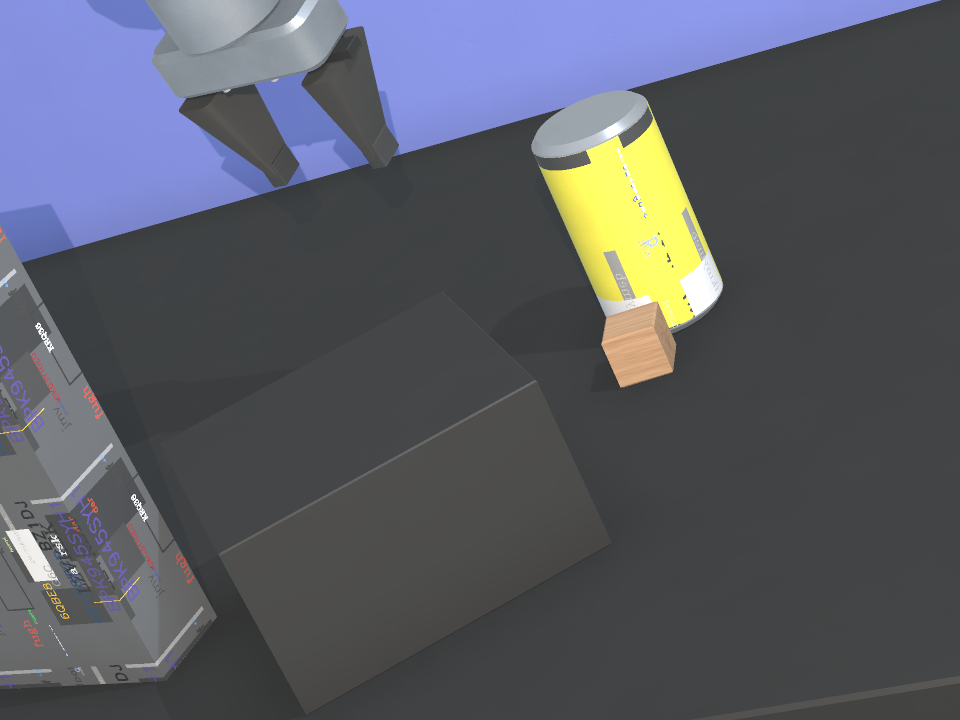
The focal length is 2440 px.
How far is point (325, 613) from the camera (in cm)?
111.1
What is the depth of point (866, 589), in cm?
102.7
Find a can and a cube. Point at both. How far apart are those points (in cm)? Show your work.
Can: at (627, 208), depth ≈ 127.7 cm
Cube: at (639, 344), depth ≈ 126.6 cm
Gap in the image plane ≈ 7.1 cm
Depth gap = 127.7 - 126.6 = 1.1 cm
Straight-line distance = √(gap in the image plane² + depth gap²) = √(7.1² + 1.1²) = 7.2 cm
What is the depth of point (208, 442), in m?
1.198
